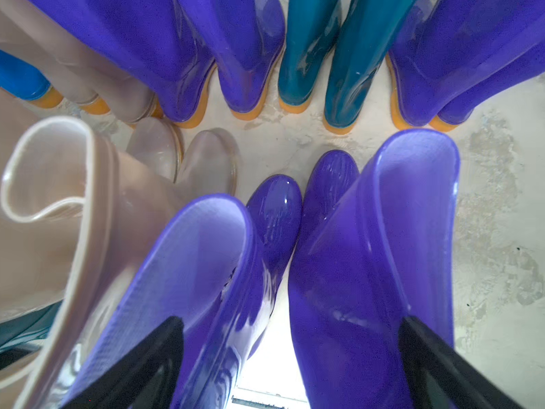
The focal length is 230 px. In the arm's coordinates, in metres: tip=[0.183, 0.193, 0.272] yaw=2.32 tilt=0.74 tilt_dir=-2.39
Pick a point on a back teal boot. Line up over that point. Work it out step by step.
Back teal boot: pixel (315, 15)
Where the gripper would land: (294, 290)
Error right in the image ≈ 0.020 m
Error up in the image ≈ 0.253 m
Image right, in the arm's axes = (cos(yaw), sin(yaw)) = (cos(2.32), sin(2.32)) = (-0.681, 0.732)
Image up, in the arm's axes = (-sin(yaw), cos(yaw)) = (-0.732, -0.681)
Move = error right × image right + error up × image up = 0.020 × (-0.681, 0.732) + 0.253 × (-0.732, -0.681) = (-0.199, -0.158) m
New position = tip + move = (0.183, 0.193) + (-0.199, -0.158) = (-0.016, 0.035) m
Distance to move = √((-0.199)² + (-0.158)²) = 0.254 m
Lined up before the move (within 0.02 m)? 0.254 ≥ 0.02, so no
